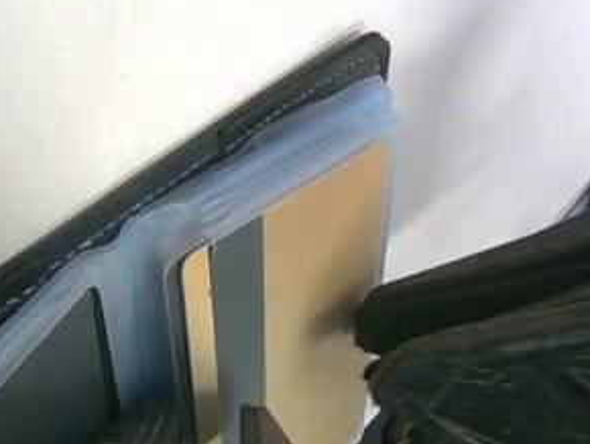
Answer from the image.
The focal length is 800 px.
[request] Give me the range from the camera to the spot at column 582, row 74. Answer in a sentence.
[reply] The estimated depth of the spot at column 582, row 74 from the camera is 42cm.
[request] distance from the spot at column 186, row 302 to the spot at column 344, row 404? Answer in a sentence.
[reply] Between the spot at column 186, row 302 and the spot at column 344, row 404, the distance is 8cm.
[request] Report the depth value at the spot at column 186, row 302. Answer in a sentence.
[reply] The depth of the spot at column 186, row 302 is 13cm.
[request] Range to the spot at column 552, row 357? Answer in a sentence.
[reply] The spot at column 552, row 357 appears at a camera distance of 15cm.
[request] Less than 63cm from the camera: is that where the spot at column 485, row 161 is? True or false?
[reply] True
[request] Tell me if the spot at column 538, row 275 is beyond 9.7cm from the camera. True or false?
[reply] True
